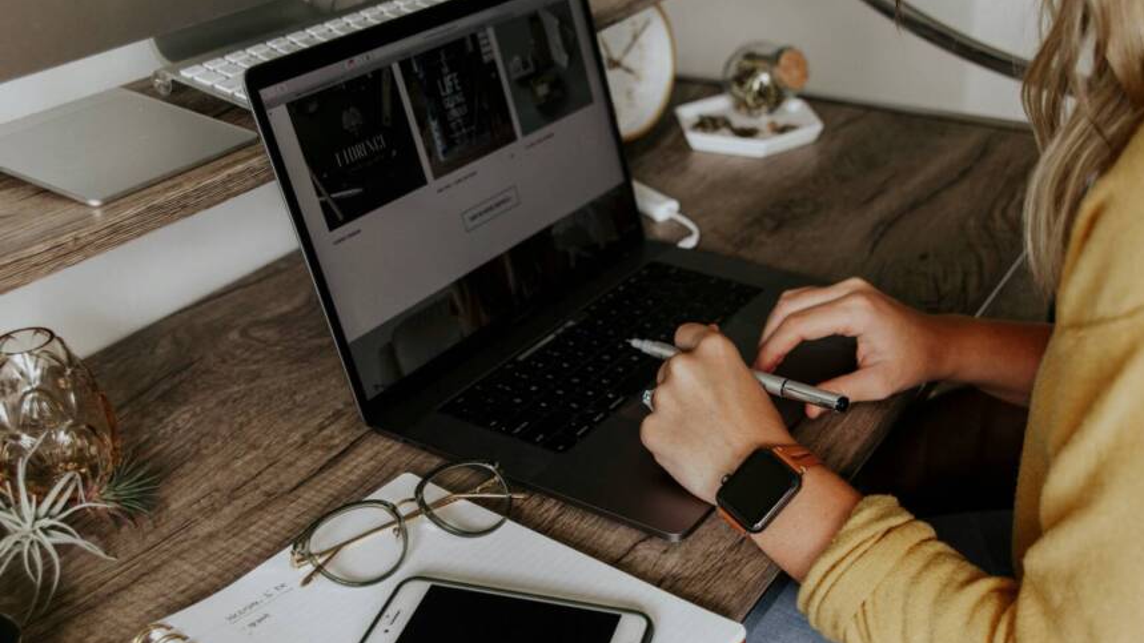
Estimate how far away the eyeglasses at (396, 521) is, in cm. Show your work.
Endpoints: (293, 566), (503, 473)
True size: about 17.1 cm
Size in the image = sqrt((503 - 293)^2 + (566 - 473)^2) = 230 px
Focal length: about 1040 px
Depth = focal length * true size / size in the image = 1040 * 17.1 / 230 = 77.3 cm
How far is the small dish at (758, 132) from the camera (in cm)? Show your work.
Endpoints: (676, 117), (823, 123)
True size: about 20.3 cm
Size in the image = sqrt((823 - 676)^2 + (123 - 117)^2) = 147 px
Depth = focal length * true size / size in the image = 1040 * 20.3 / 147 = 143.6 cm
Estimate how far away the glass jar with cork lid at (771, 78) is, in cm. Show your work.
Endpoints: (723, 77), (808, 77)
True size: about 11.8 cm
Size in the image = 808 - 723 = 85 px
Depth = focal length * true size / size in the image = 1040 * 11.8 / 85 = 144.4 cm
